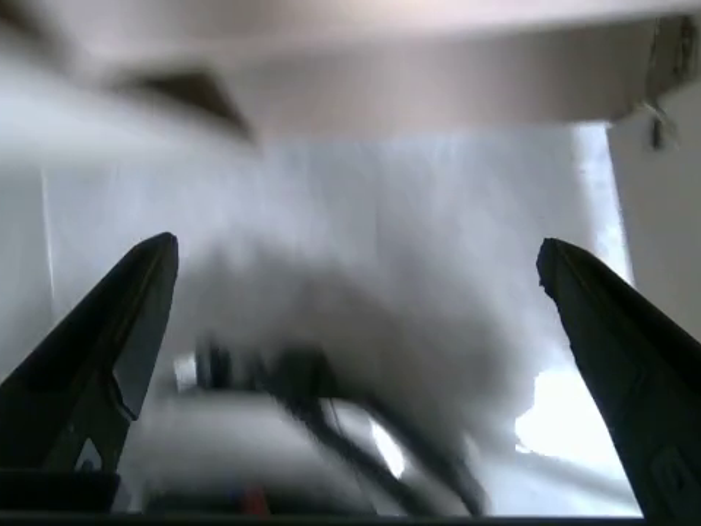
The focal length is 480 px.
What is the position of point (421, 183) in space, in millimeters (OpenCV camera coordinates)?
(95, -108, 651)

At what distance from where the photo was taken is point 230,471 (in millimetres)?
504

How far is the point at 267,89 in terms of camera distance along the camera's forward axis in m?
0.545

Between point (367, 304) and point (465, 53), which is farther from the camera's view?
point (367, 304)

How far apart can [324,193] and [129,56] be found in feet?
1.336

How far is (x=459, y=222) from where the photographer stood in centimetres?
64.9

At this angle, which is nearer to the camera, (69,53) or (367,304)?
(69,53)

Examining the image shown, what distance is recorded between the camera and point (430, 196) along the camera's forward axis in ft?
2.137

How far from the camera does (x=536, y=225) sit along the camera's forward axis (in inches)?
24.85

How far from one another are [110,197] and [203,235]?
171mm

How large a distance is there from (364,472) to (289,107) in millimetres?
395

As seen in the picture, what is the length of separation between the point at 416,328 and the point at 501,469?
0.229m

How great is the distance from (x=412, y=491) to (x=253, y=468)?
0.165 meters

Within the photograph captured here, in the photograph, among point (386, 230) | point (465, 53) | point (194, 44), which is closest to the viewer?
point (194, 44)

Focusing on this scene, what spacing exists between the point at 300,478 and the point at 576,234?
1.468 feet

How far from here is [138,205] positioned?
0.732m

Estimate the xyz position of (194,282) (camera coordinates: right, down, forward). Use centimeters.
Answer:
(-24.1, 3.0, 73.1)

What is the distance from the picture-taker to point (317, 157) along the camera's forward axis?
26.53 inches

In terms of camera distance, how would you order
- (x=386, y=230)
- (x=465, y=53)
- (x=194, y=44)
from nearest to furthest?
(x=194, y=44)
(x=465, y=53)
(x=386, y=230)

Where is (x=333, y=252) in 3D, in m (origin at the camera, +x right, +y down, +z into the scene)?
(-0.024, -0.016, 0.685)

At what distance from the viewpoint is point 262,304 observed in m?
0.716

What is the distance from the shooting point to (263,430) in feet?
1.547

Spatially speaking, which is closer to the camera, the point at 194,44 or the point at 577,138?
the point at 194,44
